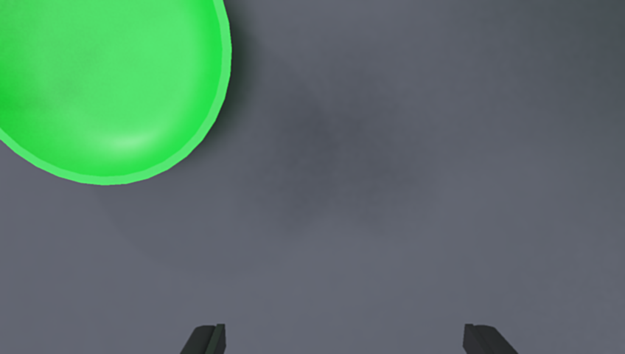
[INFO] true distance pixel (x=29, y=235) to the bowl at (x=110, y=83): 79 mm
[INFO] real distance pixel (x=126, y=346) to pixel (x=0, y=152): 100 mm
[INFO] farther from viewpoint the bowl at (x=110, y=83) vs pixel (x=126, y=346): pixel (x=126, y=346)
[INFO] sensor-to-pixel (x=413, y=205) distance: 161 mm
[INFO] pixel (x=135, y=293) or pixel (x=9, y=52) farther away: pixel (x=135, y=293)
